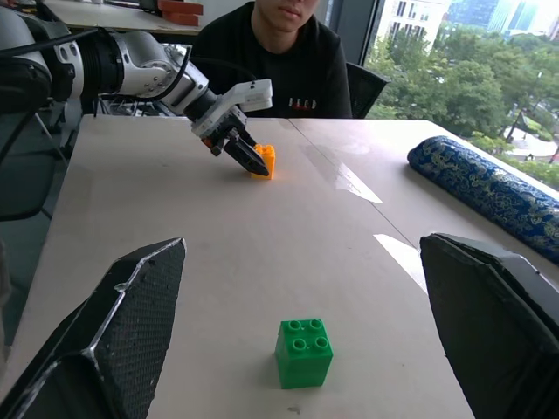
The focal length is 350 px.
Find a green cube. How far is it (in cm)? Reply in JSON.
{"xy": [303, 349], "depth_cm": 21.7}
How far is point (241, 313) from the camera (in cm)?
28.5
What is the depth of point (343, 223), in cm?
41.6
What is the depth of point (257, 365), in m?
0.25
